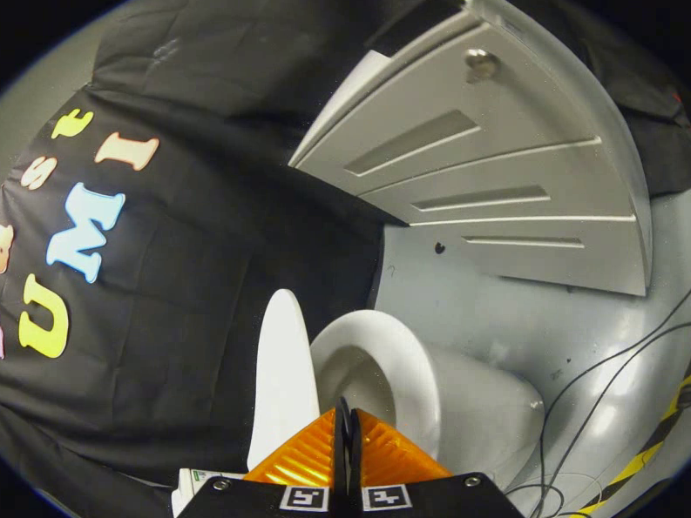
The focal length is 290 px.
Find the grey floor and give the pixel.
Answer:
(527,314)

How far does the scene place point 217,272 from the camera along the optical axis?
0.746 meters

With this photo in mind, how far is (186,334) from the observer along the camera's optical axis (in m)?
0.696

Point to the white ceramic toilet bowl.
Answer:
(475,414)

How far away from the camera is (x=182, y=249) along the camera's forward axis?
709 millimetres

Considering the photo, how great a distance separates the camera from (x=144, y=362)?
0.632 metres

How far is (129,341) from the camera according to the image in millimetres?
620

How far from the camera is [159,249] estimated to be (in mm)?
681

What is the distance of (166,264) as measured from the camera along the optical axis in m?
0.688

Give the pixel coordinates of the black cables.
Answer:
(592, 398)

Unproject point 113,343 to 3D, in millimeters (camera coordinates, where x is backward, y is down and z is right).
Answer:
(-597, 255, -683)

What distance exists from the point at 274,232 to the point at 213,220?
0.182m

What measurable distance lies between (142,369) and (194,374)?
17.1 centimetres

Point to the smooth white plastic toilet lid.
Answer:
(281, 375)

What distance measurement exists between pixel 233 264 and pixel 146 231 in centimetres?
28.9

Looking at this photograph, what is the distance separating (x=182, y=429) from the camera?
2.123 feet

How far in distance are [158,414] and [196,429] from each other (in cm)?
13.9

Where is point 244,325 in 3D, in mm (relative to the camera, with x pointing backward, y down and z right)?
(-766, 213, -293)
